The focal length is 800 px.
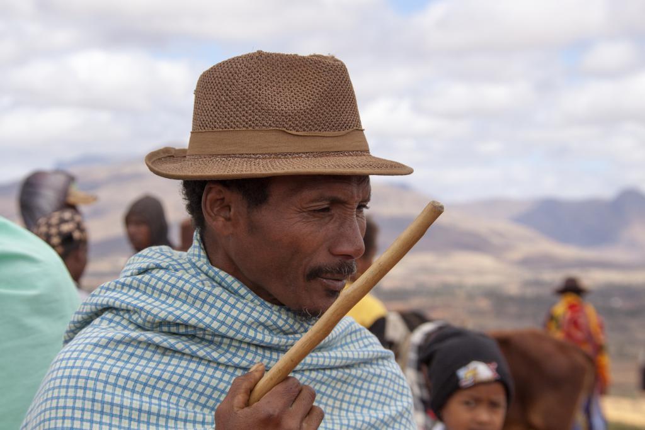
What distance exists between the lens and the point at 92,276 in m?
57.8

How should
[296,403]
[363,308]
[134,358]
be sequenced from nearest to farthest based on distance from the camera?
[296,403], [134,358], [363,308]

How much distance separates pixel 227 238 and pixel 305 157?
0.33 meters

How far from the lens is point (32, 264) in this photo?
8.56 feet

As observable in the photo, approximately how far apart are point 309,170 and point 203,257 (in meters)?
0.48

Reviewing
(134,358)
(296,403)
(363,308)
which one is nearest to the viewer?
(296,403)

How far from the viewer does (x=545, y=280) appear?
6681 cm

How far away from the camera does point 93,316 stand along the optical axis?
7.23 ft

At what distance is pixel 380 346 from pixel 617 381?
27.0 meters

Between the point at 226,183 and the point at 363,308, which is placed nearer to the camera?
the point at 226,183

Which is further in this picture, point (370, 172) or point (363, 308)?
point (363, 308)

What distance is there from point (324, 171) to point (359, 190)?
17cm

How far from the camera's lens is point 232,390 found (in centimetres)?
173

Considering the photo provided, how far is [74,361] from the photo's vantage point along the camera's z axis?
2.00 meters

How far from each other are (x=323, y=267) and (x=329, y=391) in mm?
451

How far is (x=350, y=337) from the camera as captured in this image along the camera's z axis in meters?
2.49

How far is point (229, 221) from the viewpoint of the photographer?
2.21m

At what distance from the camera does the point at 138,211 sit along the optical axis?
6.56 m

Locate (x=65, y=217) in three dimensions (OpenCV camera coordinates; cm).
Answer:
(-172, 2, 533)

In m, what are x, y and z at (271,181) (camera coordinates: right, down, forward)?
(-0.14, -0.09, 2.12)

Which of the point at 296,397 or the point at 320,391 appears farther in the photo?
the point at 320,391

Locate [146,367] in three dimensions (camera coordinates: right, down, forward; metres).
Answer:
(-0.45, 0.39, 2.03)

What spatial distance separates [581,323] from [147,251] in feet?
27.4
